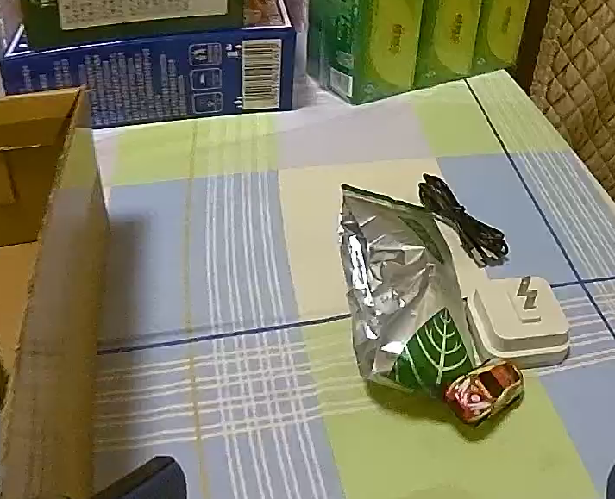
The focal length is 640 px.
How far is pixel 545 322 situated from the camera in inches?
15.91

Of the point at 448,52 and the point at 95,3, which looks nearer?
the point at 95,3

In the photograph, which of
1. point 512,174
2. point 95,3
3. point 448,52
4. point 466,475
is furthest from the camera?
point 448,52

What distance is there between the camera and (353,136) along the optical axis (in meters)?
0.605

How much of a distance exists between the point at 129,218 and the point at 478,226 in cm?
27.7

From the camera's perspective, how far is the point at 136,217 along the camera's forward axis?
511 mm

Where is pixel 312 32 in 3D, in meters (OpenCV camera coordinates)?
(0.001, -0.228, 0.652)

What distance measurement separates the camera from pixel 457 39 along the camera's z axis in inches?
26.07

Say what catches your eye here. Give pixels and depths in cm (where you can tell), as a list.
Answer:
- small toy car (486, 391): 35.9 cm
- silver foil pouch (403, 288): 41.4 cm
- open cardboard box (58, 245): 32.2 cm
- black cable (463, 219)
- blue box (142, 80): 57.9 cm
- white charger (521, 321): 40.4 cm

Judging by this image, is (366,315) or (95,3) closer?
(366,315)

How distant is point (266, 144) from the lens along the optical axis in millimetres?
590

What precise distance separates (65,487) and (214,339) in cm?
16.2

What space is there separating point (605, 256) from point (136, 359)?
377 mm

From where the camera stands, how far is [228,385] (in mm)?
397

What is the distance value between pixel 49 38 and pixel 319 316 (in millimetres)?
355

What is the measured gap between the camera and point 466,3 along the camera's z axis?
0.637 meters

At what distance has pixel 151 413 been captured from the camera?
0.380m

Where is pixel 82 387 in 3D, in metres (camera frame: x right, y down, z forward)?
(-0.133, 0.077, 0.353)
